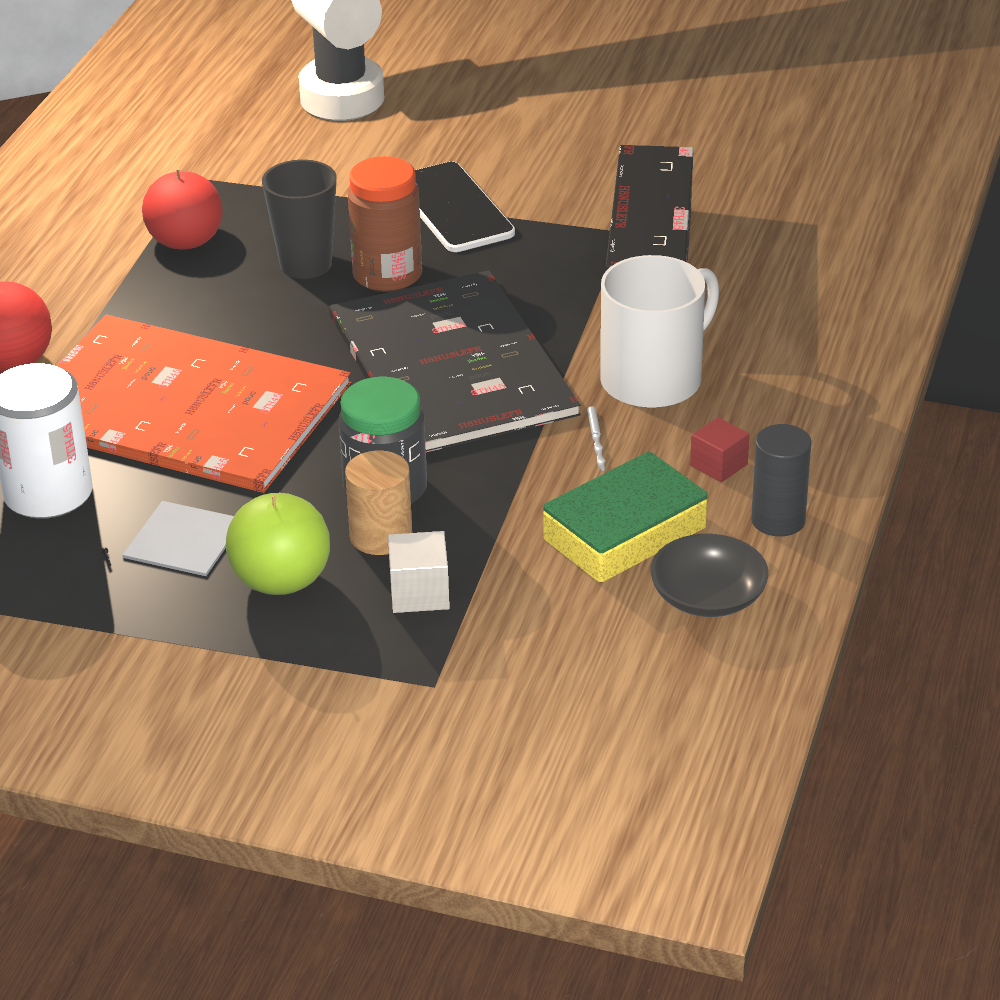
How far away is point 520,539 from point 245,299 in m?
0.435

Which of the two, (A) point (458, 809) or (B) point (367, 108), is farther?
(B) point (367, 108)

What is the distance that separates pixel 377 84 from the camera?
2.568 m

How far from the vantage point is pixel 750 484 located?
208.8 centimetres

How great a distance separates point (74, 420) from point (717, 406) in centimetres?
55.2

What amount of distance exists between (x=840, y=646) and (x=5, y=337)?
2.556ft

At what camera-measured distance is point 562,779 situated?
1.821 metres

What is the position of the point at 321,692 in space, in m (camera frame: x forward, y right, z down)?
(1.898, -0.135, 0.146)

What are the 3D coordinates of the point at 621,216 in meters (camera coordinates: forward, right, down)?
(2.286, 0.111, -0.258)

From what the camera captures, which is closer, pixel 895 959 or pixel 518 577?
pixel 518 577

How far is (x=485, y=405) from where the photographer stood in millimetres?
2162

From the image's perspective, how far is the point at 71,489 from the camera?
2057 millimetres

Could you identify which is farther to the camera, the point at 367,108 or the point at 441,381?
the point at 367,108

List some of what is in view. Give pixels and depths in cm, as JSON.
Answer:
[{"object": "jar", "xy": [384, 426], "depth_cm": 201.0}, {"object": "tile", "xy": [181, 538], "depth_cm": 204.0}]

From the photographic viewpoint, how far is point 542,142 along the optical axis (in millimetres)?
2532

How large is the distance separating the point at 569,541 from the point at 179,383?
410 mm

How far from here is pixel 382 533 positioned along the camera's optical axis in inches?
79.11

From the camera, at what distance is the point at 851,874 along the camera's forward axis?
2.958 m
